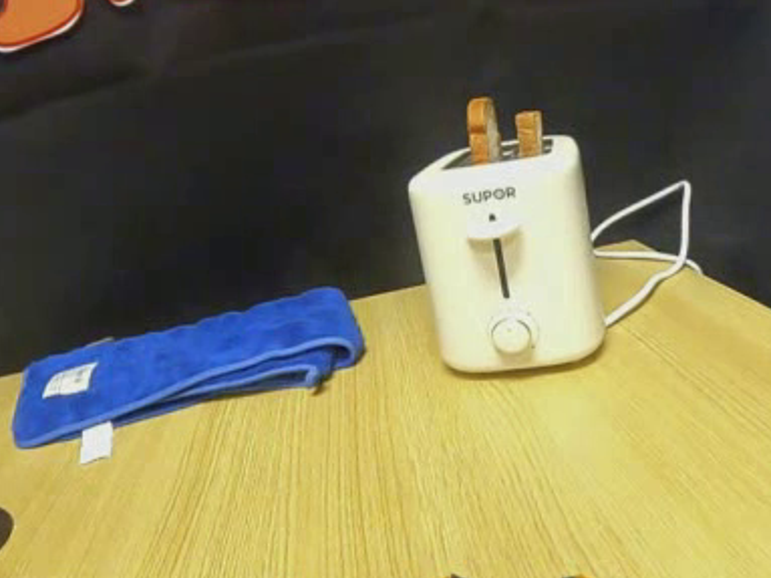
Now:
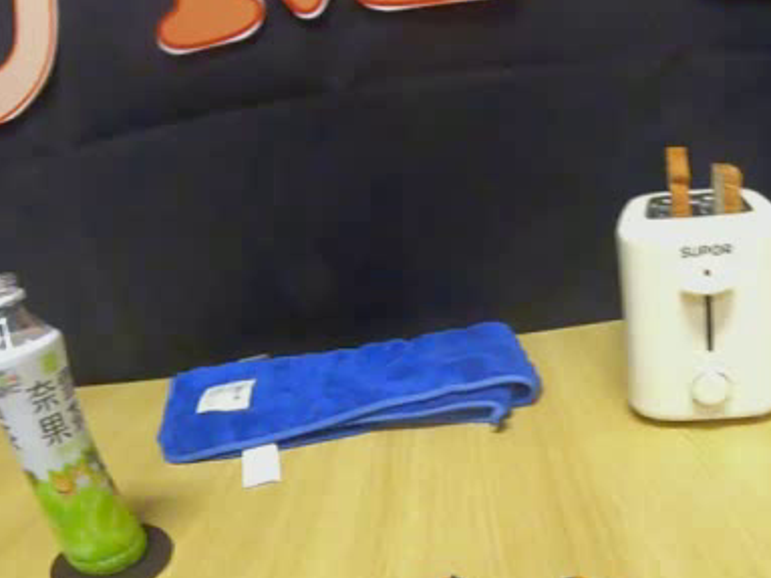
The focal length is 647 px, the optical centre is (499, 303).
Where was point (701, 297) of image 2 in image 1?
[489, 242]
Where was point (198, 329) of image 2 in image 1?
[44, 317]
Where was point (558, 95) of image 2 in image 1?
[368, 59]
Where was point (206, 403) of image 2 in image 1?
[52, 389]
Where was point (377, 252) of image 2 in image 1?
[203, 229]
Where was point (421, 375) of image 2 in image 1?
[246, 344]
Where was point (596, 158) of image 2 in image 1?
[413, 117]
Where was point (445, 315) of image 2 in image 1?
[279, 284]
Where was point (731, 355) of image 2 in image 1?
[530, 300]
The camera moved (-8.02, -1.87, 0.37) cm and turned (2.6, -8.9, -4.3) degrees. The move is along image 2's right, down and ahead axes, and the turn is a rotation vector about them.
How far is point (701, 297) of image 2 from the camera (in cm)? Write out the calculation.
Match in image 1: (489, 242)
Lens distortion: too large to triangulate
Depth: about 47.5 cm
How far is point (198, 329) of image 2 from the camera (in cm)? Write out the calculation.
Match in image 1: (44, 317)
Lens distortion: too large to triangulate
Depth: about 71.6 cm
